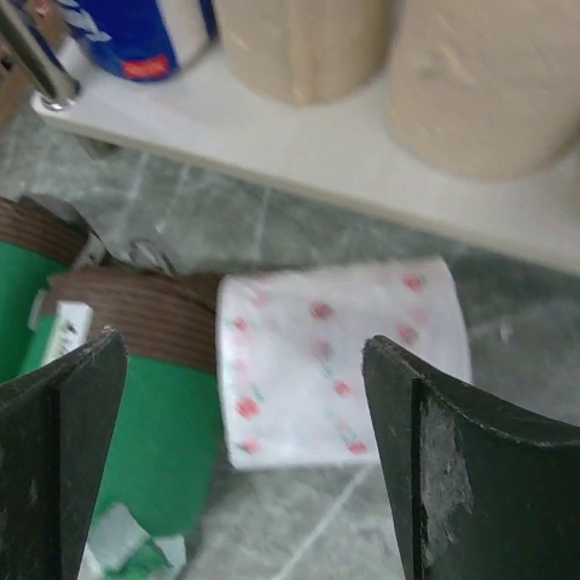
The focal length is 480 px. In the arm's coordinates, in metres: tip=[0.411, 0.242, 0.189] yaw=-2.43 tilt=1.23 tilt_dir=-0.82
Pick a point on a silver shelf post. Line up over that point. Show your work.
Silver shelf post: pixel (38, 54)
Going straight down, the gripper lands at: (277, 379)
Gap right in the image ≈ -0.151 m
Gap up in the image ≈ 0.207 m
Image right, in the arm's axes = (cos(yaw), sin(yaw)) = (cos(-2.43), sin(-2.43)) = (-0.757, -0.653)
Image up, in the arm's axes = (-sin(yaw), cos(yaw)) = (0.653, -0.757)
Move = gap right × image right + gap up × image up = -0.151 × (-0.757, -0.653) + 0.207 × (0.653, -0.757) = (0.249, -0.058) m
New position = tip + move = (0.411, 0.242) + (0.249, -0.058) = (0.660, 0.184) m
Distance to move = √(0.249² + (-0.058)²) = 0.256 m
Lined up already (within 0.02 m)? 0.256 ≥ 0.02, so no
